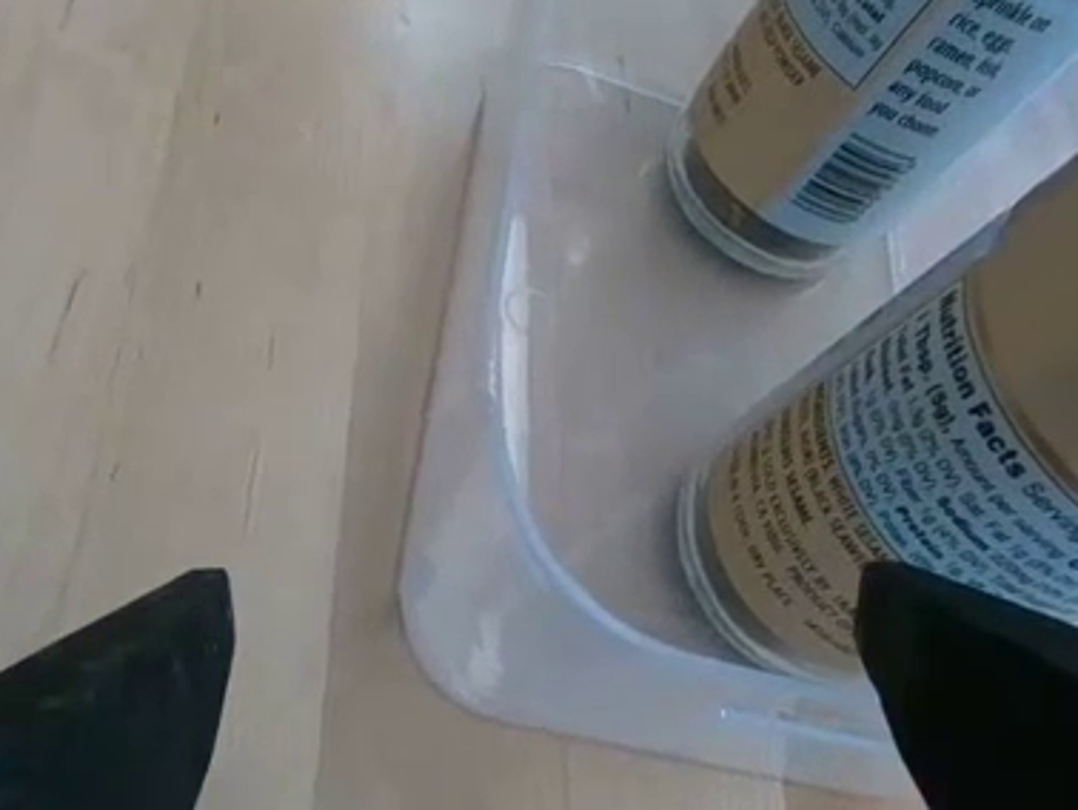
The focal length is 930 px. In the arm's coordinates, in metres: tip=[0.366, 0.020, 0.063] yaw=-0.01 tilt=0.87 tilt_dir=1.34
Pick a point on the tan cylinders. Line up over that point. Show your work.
Tan cylinders: at (1045, 377)
Spot straight below the gripper: (407, 735)
Gap right in the image: about 0.062 m
Gap up in the image: about 0.031 m
Image right, in the arm's axes = (cos(yaw), sin(yaw)) = (cos(-0.01), sin(-0.01)) = (1.000, -0.010)
Image up, in the arm's axes = (-sin(yaw), cos(yaw)) = (0.010, 1.000)
Move = gap right * image right + gap up * image up = 0.062 * (1.000, -0.010) + 0.031 * (0.010, 1.000) = (0.062, 0.030) m
New position = tip + move = (0.366, 0.020) + (0.062, 0.030) = (0.428, 0.050) m
Length of the move = sqrt(0.062^2 + 0.030^2) = 0.069 m
Lined up to begin with (within 0.02 m)? 0.069 >= 0.02, so no
